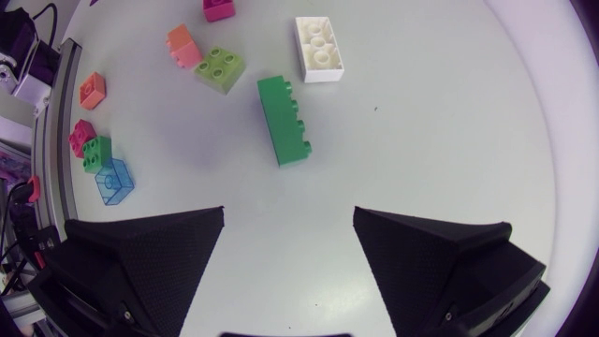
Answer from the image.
- What's the minimum gripper opening that fits around the green brick located at (279, 107) (inches)?
- 0.8 inches
- How far off is the green brick located at (279, 107) from whoever took this picture (inches)?
- 5.6 inches
